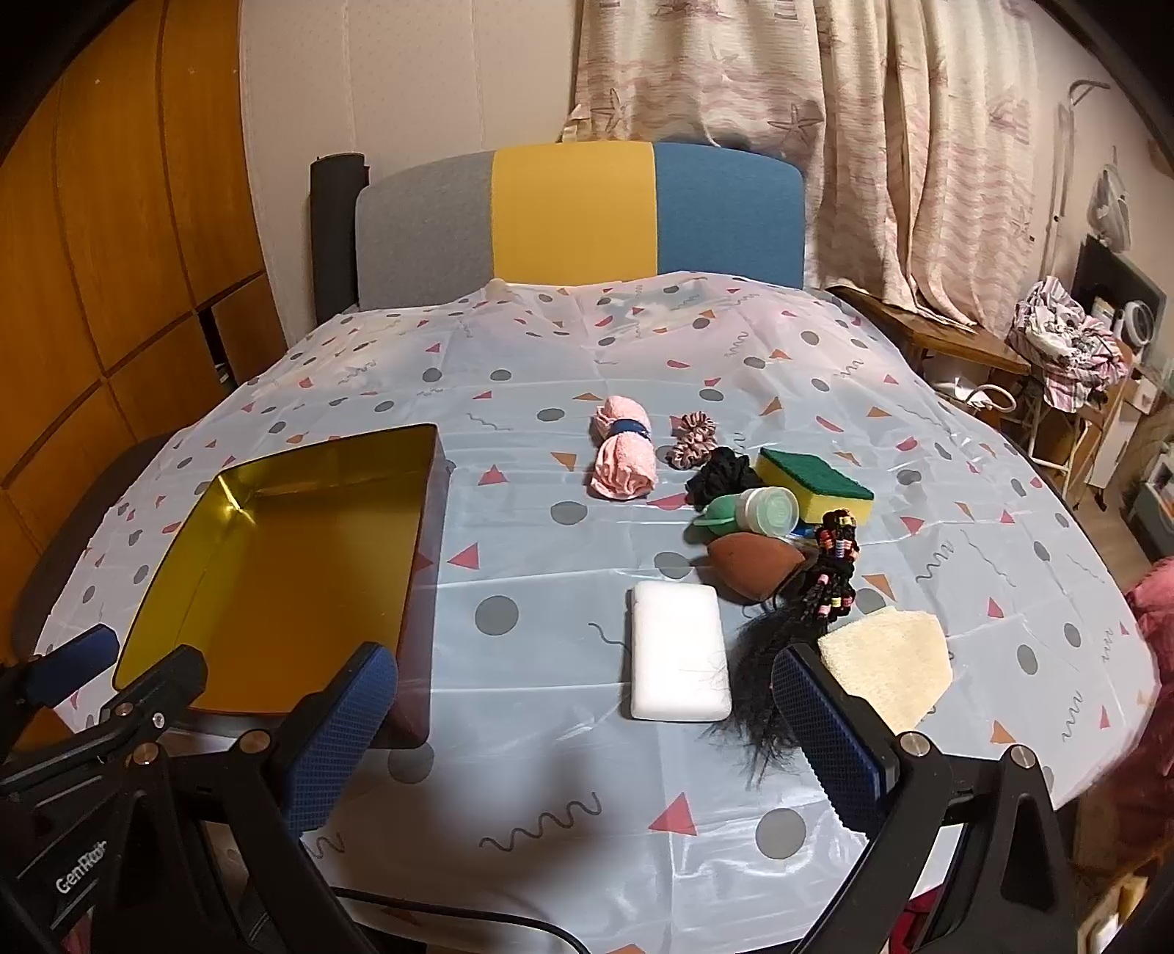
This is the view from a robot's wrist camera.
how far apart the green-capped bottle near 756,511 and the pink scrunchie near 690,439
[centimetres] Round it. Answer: That's roughly 14 cm.
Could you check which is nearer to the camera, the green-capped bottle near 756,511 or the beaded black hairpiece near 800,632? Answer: The beaded black hairpiece is nearer.
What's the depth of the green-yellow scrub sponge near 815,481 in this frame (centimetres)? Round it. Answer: Depth: 32 cm.
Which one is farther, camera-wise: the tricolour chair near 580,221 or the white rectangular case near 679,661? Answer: The tricolour chair.
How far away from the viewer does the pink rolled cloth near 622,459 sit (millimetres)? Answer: It's roughly 372 mm from the lens.
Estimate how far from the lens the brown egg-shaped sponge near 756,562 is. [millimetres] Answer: The depth is 290 mm.
